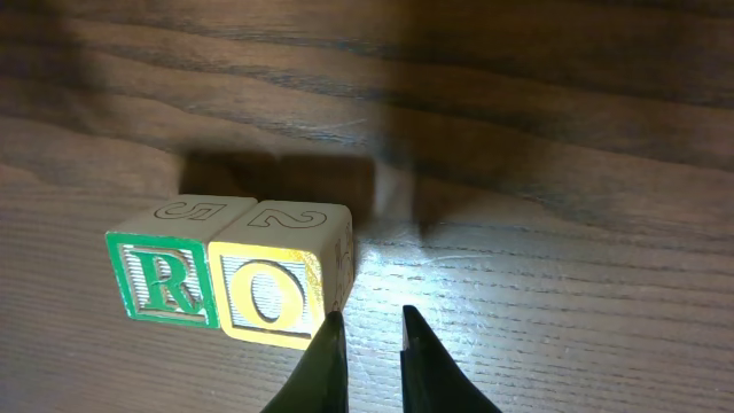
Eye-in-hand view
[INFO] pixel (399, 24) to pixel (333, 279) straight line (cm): 6.7
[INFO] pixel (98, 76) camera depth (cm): 11.5
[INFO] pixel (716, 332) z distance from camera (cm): 10.3
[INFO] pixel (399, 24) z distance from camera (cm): 9.3
